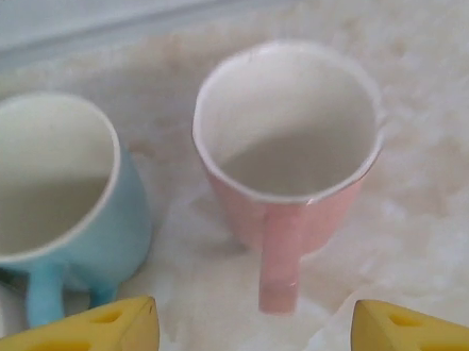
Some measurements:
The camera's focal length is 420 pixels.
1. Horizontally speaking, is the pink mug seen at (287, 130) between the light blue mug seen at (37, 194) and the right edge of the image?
yes
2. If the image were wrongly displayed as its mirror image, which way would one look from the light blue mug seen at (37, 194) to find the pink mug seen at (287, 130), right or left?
left
